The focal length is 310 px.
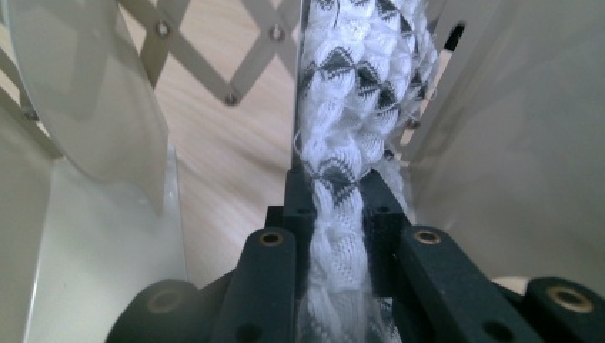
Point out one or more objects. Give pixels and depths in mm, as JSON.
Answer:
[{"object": "cloth", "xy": [353, 86], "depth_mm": 88}]

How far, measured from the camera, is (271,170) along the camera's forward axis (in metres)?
0.237

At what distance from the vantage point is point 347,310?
71 mm

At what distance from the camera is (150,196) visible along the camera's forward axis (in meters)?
0.168

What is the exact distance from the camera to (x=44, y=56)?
0.298ft

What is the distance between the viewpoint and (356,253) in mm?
75

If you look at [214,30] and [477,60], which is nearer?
[477,60]

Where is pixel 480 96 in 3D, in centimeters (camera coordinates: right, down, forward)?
(9.7, -4.0, 16.7)

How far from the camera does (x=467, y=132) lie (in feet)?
0.577

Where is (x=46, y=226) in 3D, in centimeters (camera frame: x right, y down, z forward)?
(-16.6, 3.6, 20.0)

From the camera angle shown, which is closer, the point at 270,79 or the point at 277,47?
the point at 277,47

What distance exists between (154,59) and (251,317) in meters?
0.177

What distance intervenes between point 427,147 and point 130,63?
0.628 feet

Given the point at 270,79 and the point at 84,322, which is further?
the point at 270,79

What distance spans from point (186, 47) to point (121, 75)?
1.67 inches

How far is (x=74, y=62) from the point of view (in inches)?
4.22

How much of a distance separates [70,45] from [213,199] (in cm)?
13.2

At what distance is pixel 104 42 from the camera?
13.3cm
